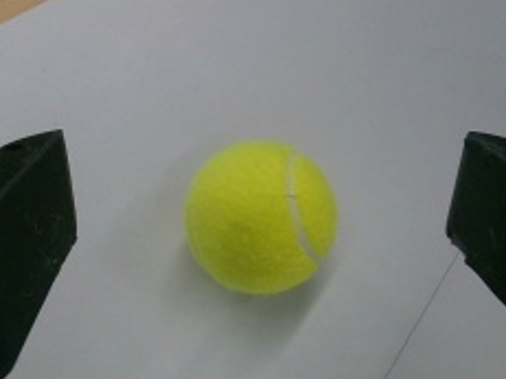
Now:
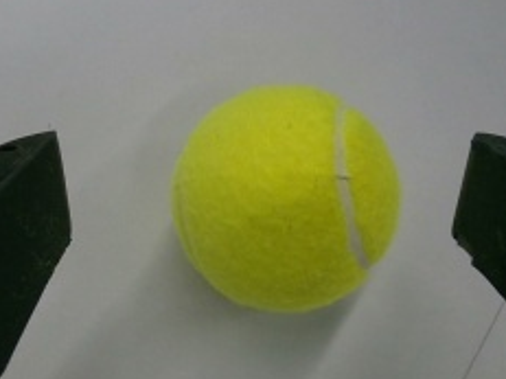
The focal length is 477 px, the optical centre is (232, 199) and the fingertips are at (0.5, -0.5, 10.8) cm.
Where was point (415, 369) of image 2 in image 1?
[364, 341]
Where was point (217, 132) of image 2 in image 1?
[212, 172]
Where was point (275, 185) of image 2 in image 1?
[247, 201]
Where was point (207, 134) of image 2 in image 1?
[205, 174]
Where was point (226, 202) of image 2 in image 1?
[218, 214]
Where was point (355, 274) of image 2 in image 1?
[305, 261]
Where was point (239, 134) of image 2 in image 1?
[226, 172]
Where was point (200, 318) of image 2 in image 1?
[204, 305]
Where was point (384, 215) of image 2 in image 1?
[321, 221]
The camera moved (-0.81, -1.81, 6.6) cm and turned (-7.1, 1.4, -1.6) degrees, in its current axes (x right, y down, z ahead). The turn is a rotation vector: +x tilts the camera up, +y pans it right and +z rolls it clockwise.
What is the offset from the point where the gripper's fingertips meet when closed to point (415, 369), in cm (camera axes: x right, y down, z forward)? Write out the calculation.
Same point in image 1: (364, 341)
Lens distortion: small
Without the rotation = (364, 341) rotated by (7.1, -1.4, 1.6) degrees = (345, 281)
Shift in y = 281 − 369 = -88 px
Pixels from centre = 281 − 199 = 82 px
Depth = (focal length × move down − pixels from centre × move ahead) ÷ shift = (477 × (-1.81) − 82 × 6.6) ÷ (-88) = (-863.37 − 541.2) ÷ (-88) = -1404.57 ÷ (-88) = 16.0 cm
Right of the camera = (x − centre x) × depth ÷ focal length = (415 − 232) × 16.0 ÷ 477 = 6.1 cm
Down from the camera = (y − centre y) × depth ÷ focal length = (369 − 199) × 16.0 ÷ 477 = 5.7 cm
Offset = (right, down, depth) − fingertips = (6.1, 5.7, 16.0) − (0.5, -0.5, 10.8) = (5.6, 6.2, 5.2) cm
Between the fingers? no
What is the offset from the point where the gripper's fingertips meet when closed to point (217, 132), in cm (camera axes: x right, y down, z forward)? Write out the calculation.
Same point in image 1: (212, 172)
Lens distortion: small
Without the rotation = (212, 172) rotated by (7.1, -1.4, 1.6) degrees = (202, 111)
Shift in y = 111 − 132 = -21 px
Pixels from centre = 111 − 199 = -88 px
Depth = (focal length × move down − pixels from centre × move ahead) ÷ shift = (477 × (-1.81) − (-88) × 6.6) ÷ (-21) = (-863.37 − (-580.8)) ÷ (-21) = -282.57 ÷ (-21) = 13.5 cm
Right of the camera = (x − centre x) × depth ÷ focal length = (217 − 232) × 13.5 ÷ 477 = -0.4 cm
Down from the camera = (y − centre y) × depth ÷ focal length = (132 − 199) × 13.5 ÷ 477 = -1.9 cm
Offset = (right, down, depth) − fingertips = (-0.4, -1.9, 13.5) − (0.5, -0.5, 10.8) = (-0.9, -1.4, 2.7) cm
Between the fingers? no
